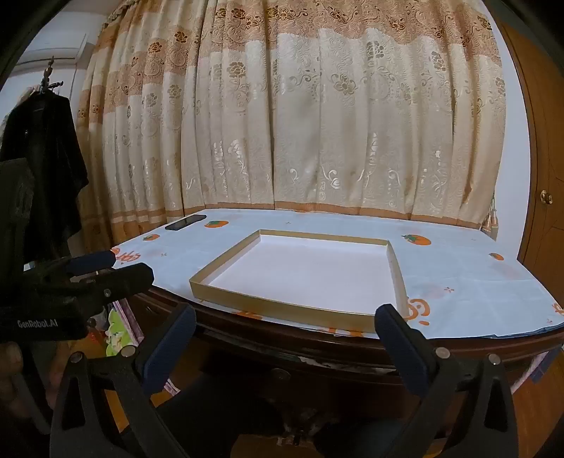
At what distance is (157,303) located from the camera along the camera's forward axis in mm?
342

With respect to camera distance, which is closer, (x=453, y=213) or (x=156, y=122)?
(x=453, y=213)

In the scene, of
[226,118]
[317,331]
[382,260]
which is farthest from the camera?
[226,118]

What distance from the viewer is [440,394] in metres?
0.040

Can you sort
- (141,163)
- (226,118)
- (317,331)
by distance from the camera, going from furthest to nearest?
(141,163) > (226,118) > (317,331)

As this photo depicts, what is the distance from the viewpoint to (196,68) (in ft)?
2.126

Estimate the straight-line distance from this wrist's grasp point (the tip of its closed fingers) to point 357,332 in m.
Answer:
0.153

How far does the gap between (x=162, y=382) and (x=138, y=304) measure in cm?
56.3

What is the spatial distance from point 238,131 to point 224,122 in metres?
0.071

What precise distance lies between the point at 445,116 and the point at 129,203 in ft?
5.113

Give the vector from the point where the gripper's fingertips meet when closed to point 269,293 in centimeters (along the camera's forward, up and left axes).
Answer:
(19.6, -4.1, 2.5)

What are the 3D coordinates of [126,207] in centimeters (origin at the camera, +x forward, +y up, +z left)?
(104.2, 21.5, 95.7)

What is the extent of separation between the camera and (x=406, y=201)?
66.2 cm

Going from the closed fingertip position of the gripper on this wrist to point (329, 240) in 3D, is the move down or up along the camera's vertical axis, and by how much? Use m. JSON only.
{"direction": "up", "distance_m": 0.043}

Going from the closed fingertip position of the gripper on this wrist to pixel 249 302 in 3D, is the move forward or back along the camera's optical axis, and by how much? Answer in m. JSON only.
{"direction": "forward", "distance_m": 0.142}

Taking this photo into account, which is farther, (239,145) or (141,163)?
(141,163)

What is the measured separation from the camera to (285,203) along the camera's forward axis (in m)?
0.814

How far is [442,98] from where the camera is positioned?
1.450 feet

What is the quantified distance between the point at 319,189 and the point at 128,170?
104.5cm

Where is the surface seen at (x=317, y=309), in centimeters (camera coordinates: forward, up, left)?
(24.0, -7.7, -3.8)

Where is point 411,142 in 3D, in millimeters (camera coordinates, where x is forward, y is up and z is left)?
(573, 334, -420)

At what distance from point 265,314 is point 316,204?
1.896ft

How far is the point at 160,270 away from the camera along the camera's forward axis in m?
0.395

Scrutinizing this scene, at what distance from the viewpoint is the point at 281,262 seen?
418 mm

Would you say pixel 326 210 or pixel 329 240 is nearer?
pixel 329 240

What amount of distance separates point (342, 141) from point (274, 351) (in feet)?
2.153

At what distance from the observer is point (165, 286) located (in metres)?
0.338
